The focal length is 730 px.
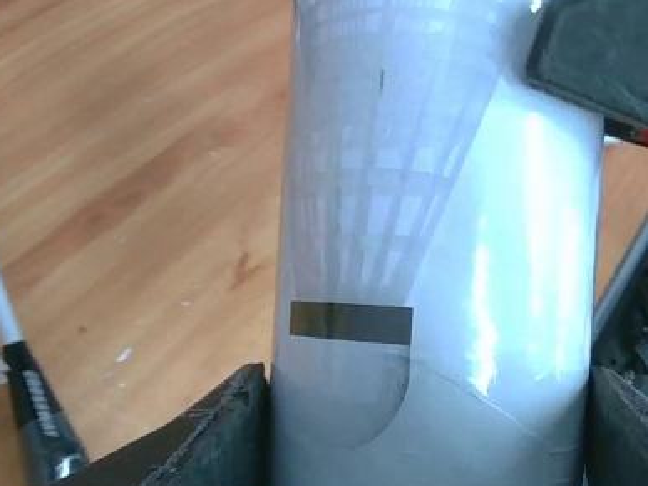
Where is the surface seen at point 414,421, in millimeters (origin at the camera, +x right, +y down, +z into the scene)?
(14, 28, 112)

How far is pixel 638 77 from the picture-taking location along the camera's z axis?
0.115 meters

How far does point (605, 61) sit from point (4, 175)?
0.288 meters

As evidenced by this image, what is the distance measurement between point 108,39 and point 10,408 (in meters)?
0.182

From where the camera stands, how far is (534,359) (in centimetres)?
11.4

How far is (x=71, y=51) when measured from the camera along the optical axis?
14.53 inches

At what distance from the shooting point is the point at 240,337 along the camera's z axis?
372 mm

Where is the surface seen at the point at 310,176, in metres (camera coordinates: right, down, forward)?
(-0.002, -0.011, 0.125)

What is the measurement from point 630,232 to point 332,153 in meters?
0.529

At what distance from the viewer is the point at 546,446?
11.4 centimetres

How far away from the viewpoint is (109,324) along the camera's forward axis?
341 mm

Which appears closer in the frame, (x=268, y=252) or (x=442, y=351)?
(x=442, y=351)

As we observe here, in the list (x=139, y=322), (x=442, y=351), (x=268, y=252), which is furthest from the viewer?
(x=268, y=252)

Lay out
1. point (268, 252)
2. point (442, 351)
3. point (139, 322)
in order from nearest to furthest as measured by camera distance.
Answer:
1. point (442, 351)
2. point (139, 322)
3. point (268, 252)

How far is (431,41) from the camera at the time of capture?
0.375 feet

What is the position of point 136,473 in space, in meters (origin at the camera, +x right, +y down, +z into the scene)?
(-0.023, 0.029, 0.092)

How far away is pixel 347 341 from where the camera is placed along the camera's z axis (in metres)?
0.118

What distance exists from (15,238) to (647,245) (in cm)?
48.2

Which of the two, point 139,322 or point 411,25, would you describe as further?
point 139,322

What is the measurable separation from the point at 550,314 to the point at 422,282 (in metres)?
0.023

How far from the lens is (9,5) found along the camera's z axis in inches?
14.16

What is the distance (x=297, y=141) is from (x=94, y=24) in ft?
0.935

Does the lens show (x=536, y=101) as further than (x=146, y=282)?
No
